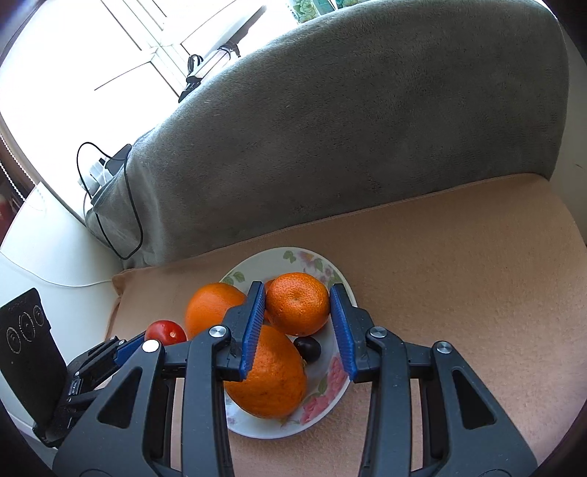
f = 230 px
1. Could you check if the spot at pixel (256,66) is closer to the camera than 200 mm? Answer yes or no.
yes
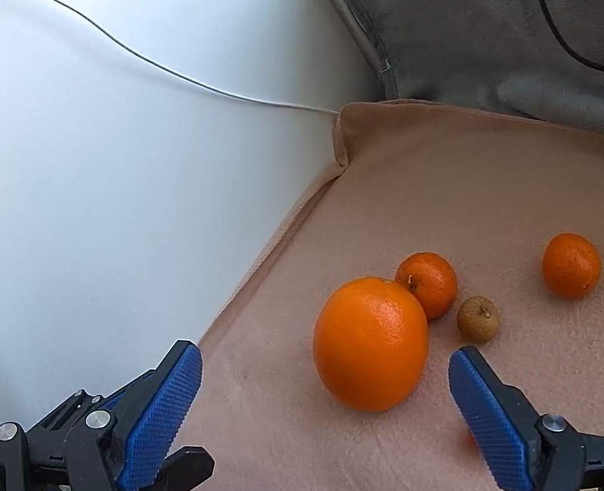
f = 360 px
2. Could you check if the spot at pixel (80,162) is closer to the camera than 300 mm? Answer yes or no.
yes
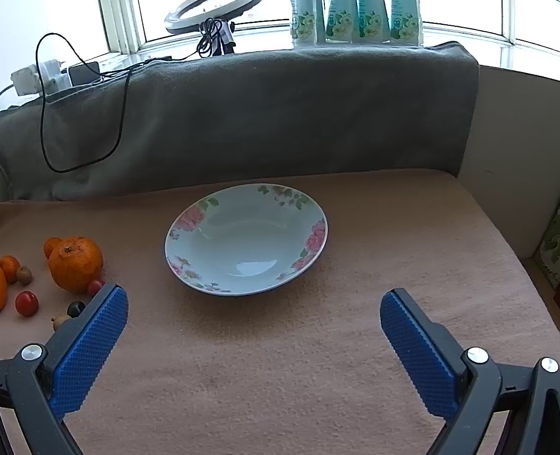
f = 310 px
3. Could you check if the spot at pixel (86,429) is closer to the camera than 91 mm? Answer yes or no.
no
